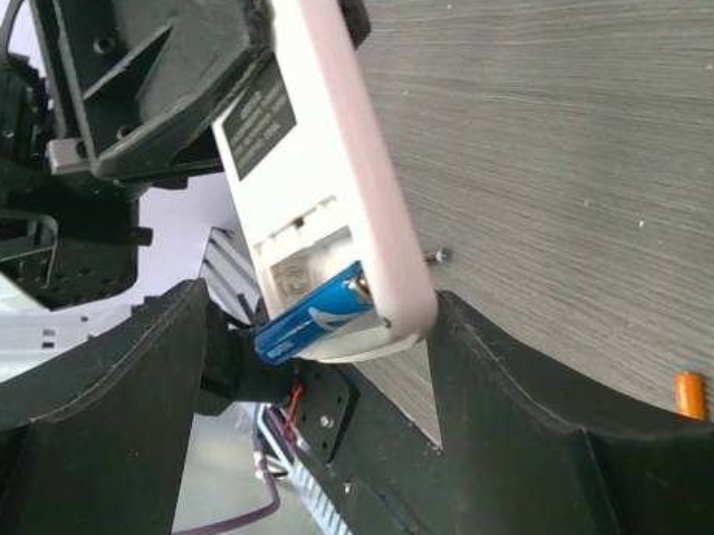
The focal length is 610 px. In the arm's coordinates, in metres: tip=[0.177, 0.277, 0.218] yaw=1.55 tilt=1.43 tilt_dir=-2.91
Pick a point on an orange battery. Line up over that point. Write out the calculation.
Orange battery: at (689, 393)
Where the gripper would land: (314, 299)
Offset right in the image ≈ -0.022 m (as if seen from straight overhead; perspective puts the point's pixel right of the landing spot)
Offset up in the image ≈ -0.005 m
Image right, in the arm's axes = (cos(yaw), sin(yaw)) = (cos(1.55), sin(1.55)) = (0.021, 1.000)
Image up, in the arm's axes = (-sin(yaw), cos(yaw)) = (-1.000, 0.021)
Move = offset right × image right + offset up × image up = -0.022 × (0.021, 1.000) + (-0.005) × (-1.000, 0.021) = (0.005, -0.022) m
Target = tip + move = (0.177, 0.277) + (0.005, -0.022) = (0.182, 0.255) m
Length of the move = √(0.005² + (-0.022)²) = 0.023 m
Already lined up (within 0.02 m)? 0.023 ≥ 0.02, so no
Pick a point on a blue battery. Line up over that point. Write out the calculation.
Blue battery: at (339, 300)
Where the gripper would land: (314, 299)
Offset right in the image ≈ 0.020 m
Offset up in the image ≈ -0.007 m
Image right, in the arm's axes = (cos(yaw), sin(yaw)) = (cos(1.55), sin(1.55)) = (0.021, 1.000)
Image up, in the arm's axes = (-sin(yaw), cos(yaw)) = (-1.000, 0.021)
Move = offset right × image right + offset up × image up = 0.020 × (0.021, 1.000) + (-0.007) × (-1.000, 0.021) = (0.007, 0.020) m
Target = tip + move = (0.177, 0.277) + (0.007, 0.020) = (0.184, 0.297) m
Length of the move = √(0.007² + 0.020²) = 0.021 m
Already lined up (within 0.02 m)? 0.021 ≥ 0.02, so no
